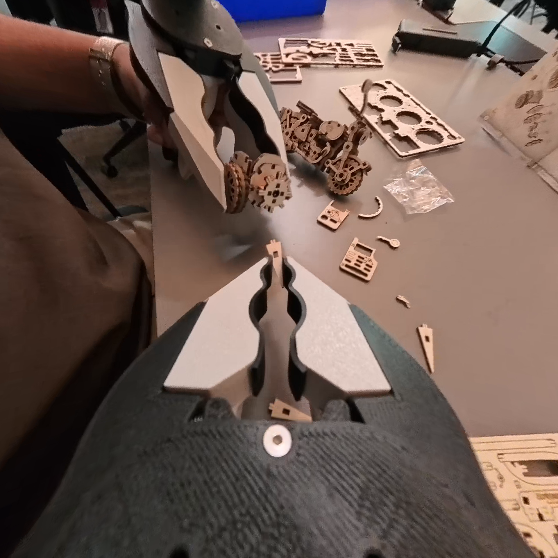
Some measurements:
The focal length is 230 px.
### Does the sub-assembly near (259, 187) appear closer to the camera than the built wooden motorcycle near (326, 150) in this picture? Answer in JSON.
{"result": true}

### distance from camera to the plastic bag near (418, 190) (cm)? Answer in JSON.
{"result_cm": 24.7}

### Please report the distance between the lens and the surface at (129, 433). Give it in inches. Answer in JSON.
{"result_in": 2.1}

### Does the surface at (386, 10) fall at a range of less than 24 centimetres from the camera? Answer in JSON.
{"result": false}

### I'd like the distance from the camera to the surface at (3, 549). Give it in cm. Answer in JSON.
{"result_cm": 14.0}

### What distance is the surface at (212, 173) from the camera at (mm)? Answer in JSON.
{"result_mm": 153}

